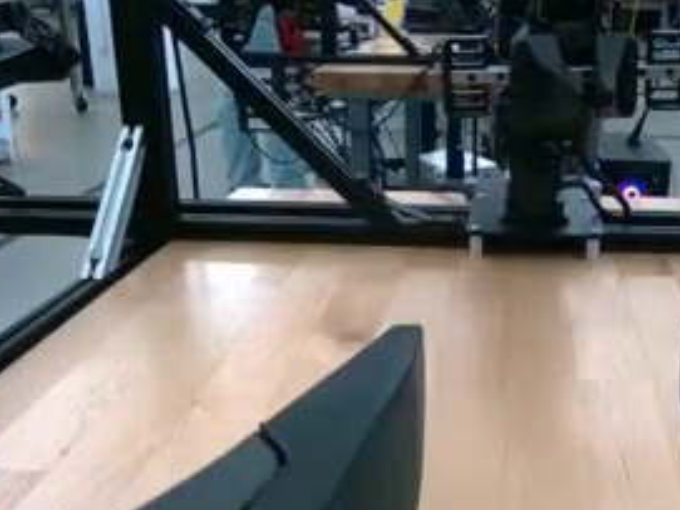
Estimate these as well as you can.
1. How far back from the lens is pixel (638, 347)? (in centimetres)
54.3
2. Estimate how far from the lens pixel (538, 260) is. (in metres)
0.713
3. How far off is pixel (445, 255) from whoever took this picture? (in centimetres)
74.0
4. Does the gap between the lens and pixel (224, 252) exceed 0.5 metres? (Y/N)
Y
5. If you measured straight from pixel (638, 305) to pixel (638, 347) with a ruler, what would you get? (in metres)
0.077
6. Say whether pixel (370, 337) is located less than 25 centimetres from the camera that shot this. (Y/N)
N
